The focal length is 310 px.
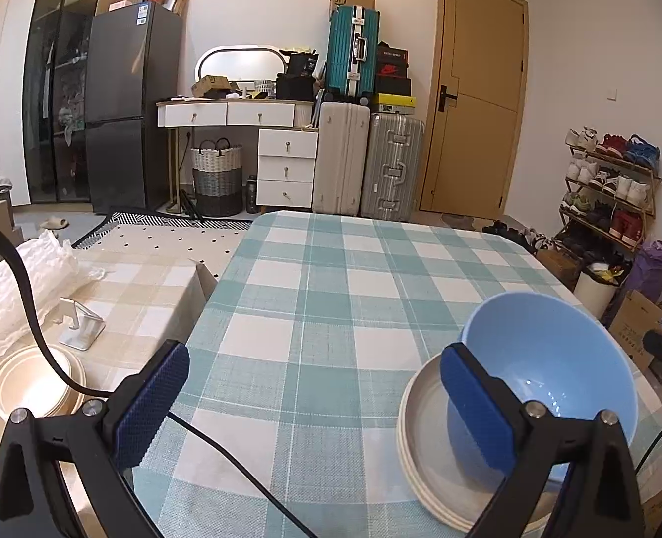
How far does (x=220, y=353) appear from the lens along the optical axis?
381mm

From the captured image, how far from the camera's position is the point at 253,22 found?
1.894 m

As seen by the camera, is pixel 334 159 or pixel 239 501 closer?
pixel 239 501

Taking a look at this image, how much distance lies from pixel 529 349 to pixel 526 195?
10.206ft

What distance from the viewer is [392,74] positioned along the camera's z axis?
80.75 inches

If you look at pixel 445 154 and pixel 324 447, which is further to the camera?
pixel 445 154

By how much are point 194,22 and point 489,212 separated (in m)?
3.455

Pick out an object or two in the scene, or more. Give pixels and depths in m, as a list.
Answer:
- checked table (322,321): 0.474 m

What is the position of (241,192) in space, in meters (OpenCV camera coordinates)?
(-0.732, -0.623, 2.355)

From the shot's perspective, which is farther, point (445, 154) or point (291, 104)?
point (445, 154)

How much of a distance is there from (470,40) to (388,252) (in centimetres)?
266.3

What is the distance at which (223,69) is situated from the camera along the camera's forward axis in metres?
2.075

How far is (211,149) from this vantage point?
2.005 meters

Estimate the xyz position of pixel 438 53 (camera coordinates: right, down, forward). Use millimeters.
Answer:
(990, -1885, 2071)

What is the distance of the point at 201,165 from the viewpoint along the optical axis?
6.815ft

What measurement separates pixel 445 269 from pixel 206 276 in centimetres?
65.3

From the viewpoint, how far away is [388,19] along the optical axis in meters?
1.918

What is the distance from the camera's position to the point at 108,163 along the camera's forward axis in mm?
1844
